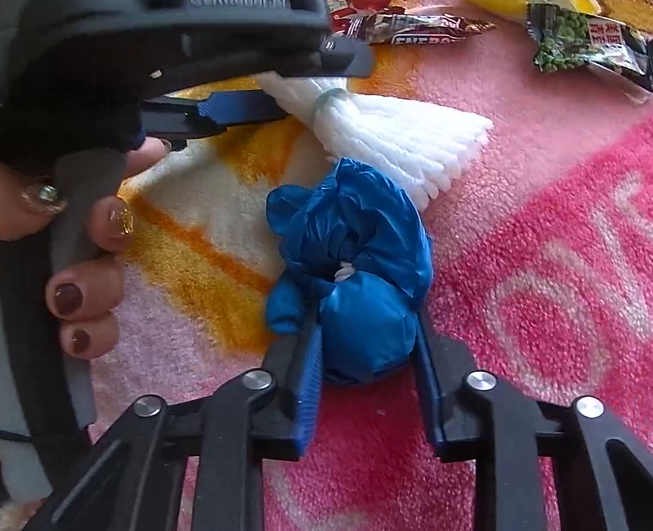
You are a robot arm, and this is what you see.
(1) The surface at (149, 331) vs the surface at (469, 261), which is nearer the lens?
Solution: the surface at (469, 261)
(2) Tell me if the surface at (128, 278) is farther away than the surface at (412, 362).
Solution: yes
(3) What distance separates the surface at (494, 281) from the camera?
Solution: roughly 10.9 cm
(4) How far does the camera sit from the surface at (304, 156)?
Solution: roughly 16.0 cm
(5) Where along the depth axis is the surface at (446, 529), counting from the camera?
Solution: roughly 8.9 cm
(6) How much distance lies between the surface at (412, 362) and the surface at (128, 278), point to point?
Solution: roughly 15.3 cm
